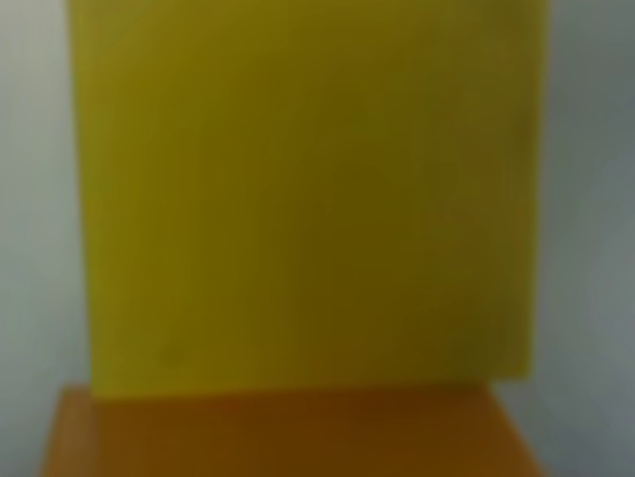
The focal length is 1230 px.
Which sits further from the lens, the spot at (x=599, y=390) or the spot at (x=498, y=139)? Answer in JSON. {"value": "spot at (x=599, y=390)"}
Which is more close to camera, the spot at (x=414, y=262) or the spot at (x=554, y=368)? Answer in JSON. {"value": "spot at (x=414, y=262)"}
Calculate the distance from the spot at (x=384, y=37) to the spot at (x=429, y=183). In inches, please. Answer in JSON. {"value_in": 0.6}
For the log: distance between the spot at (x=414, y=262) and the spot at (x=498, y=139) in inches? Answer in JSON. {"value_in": 0.6}
